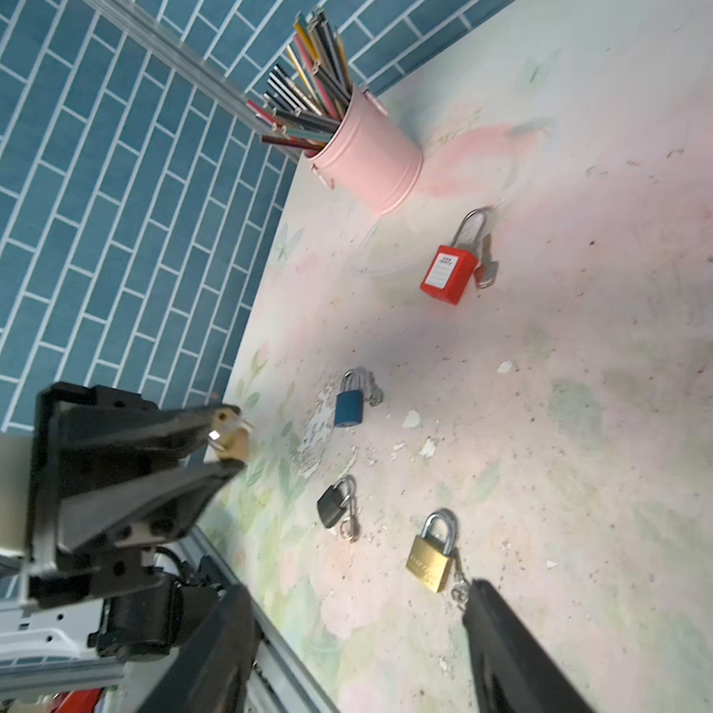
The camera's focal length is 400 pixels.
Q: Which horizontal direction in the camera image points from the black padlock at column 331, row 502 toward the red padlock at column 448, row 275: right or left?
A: right
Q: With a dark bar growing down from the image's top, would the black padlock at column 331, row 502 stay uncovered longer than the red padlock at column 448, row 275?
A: yes
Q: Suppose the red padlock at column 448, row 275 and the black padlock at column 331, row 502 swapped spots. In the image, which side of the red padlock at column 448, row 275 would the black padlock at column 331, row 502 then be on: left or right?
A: right
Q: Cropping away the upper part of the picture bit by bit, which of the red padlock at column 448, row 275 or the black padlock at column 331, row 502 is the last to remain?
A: the black padlock
